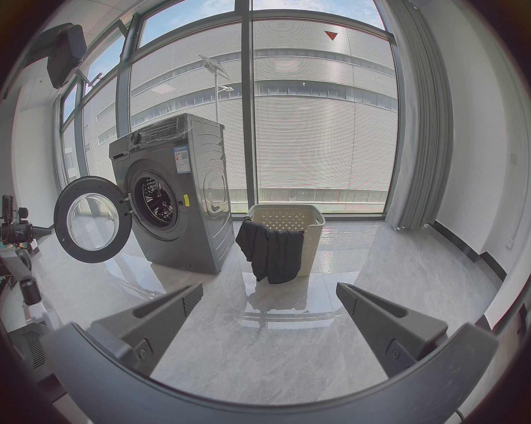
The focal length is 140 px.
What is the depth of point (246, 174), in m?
1.147
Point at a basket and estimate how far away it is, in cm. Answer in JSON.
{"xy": [277, 217], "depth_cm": 86.9}
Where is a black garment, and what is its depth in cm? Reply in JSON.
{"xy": [273, 252], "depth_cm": 63.1}
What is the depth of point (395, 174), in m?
1.138
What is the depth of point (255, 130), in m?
1.138
